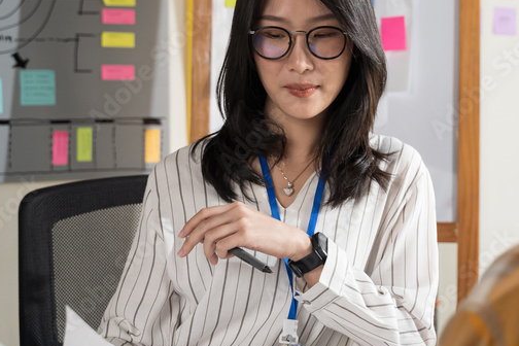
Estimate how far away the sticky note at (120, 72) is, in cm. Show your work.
Edges: (101, 72), (135, 72)
True size ≈ 11.5 cm
Size in pixels = 135 - 101 = 34 px
Focal length ≈ 780 px
Depth = focal length * true size / size in pixels = 780 * 11.5 / 34 = 263.8 cm
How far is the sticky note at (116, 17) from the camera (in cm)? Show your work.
Edges: (101, 16), (135, 16)
True size ≈ 11.3 cm
Size in pixels = 135 - 101 = 34 px
Depth = focal length * true size / size in pixels = 780 * 11.3 / 34 = 259.2 cm
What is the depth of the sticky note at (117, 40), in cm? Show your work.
Edges: (101, 39), (134, 40)
True size ≈ 11.5 cm
Size in pixels = sqrt((134 - 101)^2 + (40 - 39)^2) = 33 px
Depth = focal length * true size / size in pixels = 780 * 11.5 / 33 = 271.8 cm
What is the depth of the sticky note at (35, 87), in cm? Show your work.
Edges: (19, 87), (55, 87)
True size ≈ 11.9 cm
Size in pixels = 55 - 19 = 36 px
Depth = focal length * true size / size in pixels = 780 * 11.9 / 36 = 257.8 cm
